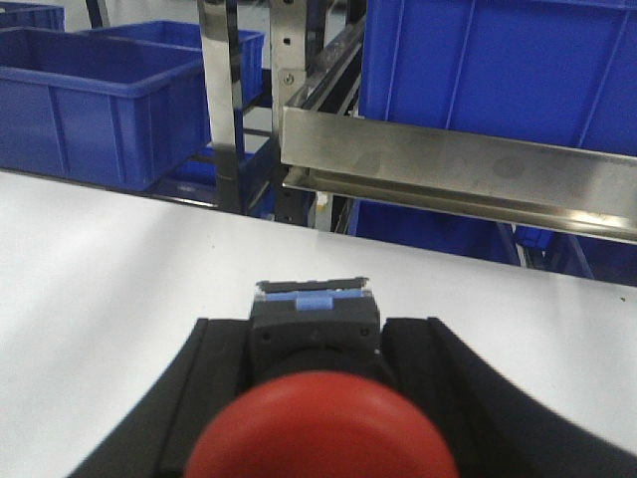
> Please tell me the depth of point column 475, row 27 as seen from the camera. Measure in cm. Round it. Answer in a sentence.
In camera coordinates, point column 475, row 27 has a depth of 48 cm.
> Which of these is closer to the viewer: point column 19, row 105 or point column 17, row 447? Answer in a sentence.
For point column 19, row 105 versus point column 17, row 447, closer to the camera is point column 17, row 447.
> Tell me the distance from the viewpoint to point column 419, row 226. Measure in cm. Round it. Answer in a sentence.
Measured from the camera, point column 419, row 226 is 119 cm away.
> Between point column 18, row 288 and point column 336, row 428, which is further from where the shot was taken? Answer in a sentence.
Checking point column 336, row 428 against point column 18, row 288, the farther from the camera turns out to be point column 18, row 288.
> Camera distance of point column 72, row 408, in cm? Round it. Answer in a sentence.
Relative to the camera, point column 72, row 408 sits at a depth of 45 cm.
